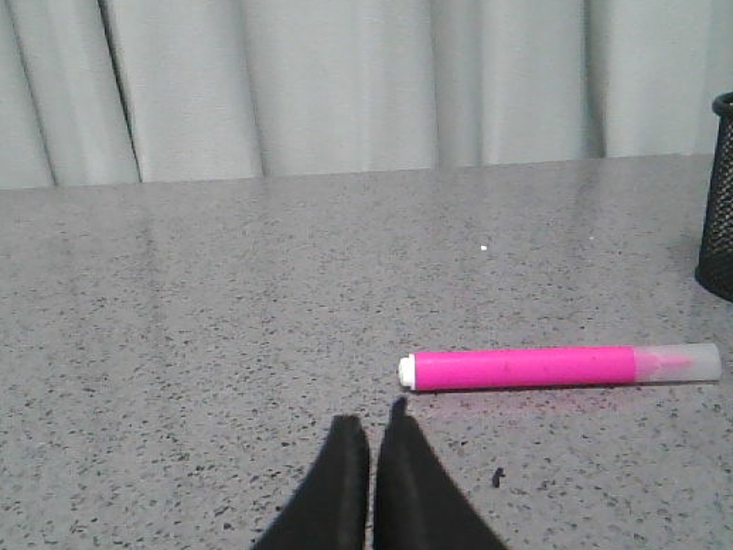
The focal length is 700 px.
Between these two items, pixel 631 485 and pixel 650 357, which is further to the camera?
pixel 650 357

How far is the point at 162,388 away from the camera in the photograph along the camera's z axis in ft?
1.012

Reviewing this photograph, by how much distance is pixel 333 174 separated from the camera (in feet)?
2.054

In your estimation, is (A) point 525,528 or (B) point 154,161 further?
(B) point 154,161

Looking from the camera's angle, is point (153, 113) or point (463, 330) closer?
point (463, 330)

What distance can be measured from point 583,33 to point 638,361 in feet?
1.376

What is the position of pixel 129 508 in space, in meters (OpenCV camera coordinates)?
(-0.080, 0.079, 0.240)

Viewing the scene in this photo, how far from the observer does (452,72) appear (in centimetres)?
62.6

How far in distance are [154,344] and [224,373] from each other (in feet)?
0.168

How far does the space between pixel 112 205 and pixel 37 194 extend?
3.46 inches

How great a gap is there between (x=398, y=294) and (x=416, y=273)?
3.3 centimetres

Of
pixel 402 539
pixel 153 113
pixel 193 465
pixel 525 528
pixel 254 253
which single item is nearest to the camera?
pixel 402 539

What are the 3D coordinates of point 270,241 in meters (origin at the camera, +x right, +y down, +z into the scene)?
(-0.065, -0.023, 0.476)

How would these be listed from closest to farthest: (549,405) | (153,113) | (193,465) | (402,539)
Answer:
(402,539) < (193,465) < (549,405) < (153,113)

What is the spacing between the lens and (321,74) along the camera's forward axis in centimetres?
61.5

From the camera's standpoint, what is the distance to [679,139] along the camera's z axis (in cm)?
63.7

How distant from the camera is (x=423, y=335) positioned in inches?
13.50

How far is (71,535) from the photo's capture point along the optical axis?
230 millimetres

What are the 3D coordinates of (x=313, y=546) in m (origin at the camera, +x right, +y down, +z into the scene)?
(-0.006, 0.029, 0.075)

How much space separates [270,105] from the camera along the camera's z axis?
0.631 metres

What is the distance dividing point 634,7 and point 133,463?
0.546 metres

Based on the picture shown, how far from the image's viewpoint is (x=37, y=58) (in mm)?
576

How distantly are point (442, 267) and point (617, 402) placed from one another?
0.159 meters
